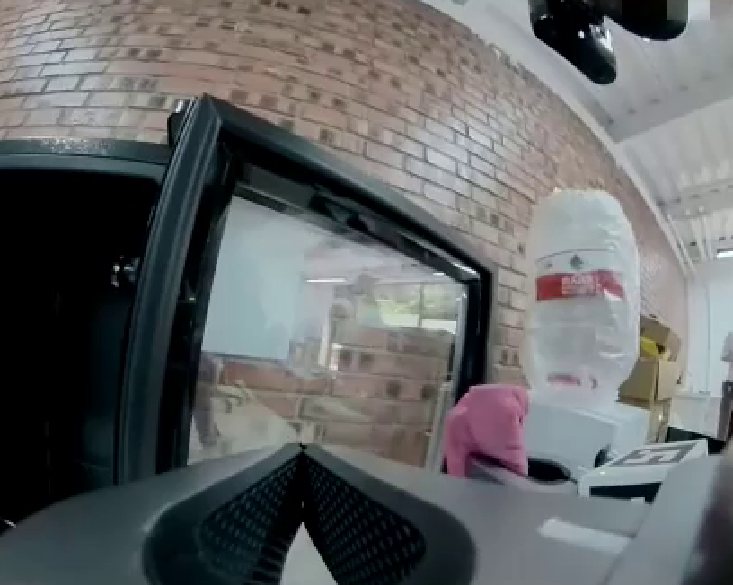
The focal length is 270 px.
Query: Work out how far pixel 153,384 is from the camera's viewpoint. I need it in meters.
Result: roughly 0.099 meters
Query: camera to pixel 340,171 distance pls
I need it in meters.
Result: roughly 0.188 meters
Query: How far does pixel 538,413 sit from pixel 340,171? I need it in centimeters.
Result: roughly 58.4 centimeters
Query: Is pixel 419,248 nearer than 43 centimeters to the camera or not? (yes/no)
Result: yes
